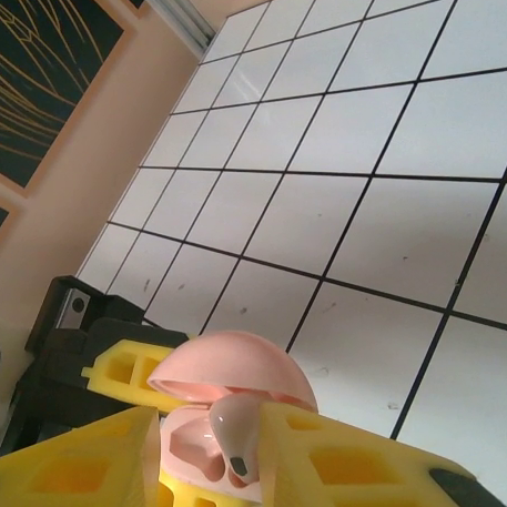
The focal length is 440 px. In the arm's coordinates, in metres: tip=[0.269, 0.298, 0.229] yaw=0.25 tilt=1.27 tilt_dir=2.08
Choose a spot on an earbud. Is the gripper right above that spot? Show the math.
Earbud: at (233, 433)
Spot straight below the gripper: (243, 442)
Offset right in the picture ~ -0.002 m
Offset up in the picture ~ 0.003 m
Picture right, in the arm's axes = (cos(yaw), sin(yaw)) = (cos(0.25), sin(0.25)) = (0.969, 0.247)
Picture up, in the arm's axes = (-sin(yaw), cos(yaw)) = (-0.247, 0.969)
Move = offset right * picture right + offset up * picture up = -0.002 * (0.969, 0.247) + 0.003 * (-0.247, 0.969) = (-0.003, 0.002) m
New position = tip + move = (0.269, 0.298) + (-0.003, 0.002) = (0.266, 0.300) m
Distance to move = sqrt((-0.003)**2 + 0.002**2) = 0.004 m
Lined up (within 0.02 m)? 0.004 < 0.02, so yes
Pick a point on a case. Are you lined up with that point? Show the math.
Case: at (230, 366)
Spot straight below the gripper: (243, 442)
Offset right in the picture ~ 0.001 m
Offset up in the picture ~ 0.018 m
Picture right, in the arm's axes = (cos(yaw), sin(yaw)) = (cos(0.25), sin(0.25)) = (0.969, 0.247)
Picture up, in the arm's axes = (-sin(yaw), cos(yaw)) = (-0.247, 0.969)
Move = offset right * picture right + offset up * picture up = 0.001 * (0.969, 0.247) + 0.018 * (-0.247, 0.969) = (-0.003, 0.018) m
New position = tip + move = (0.269, 0.298) + (-0.003, 0.018) = (0.266, 0.316) m
Distance to move = sqrt((-0.003)**2 + 0.018**2) = 0.018 m
Lined up (within 0.02 m)? 0.018 < 0.02, so yes
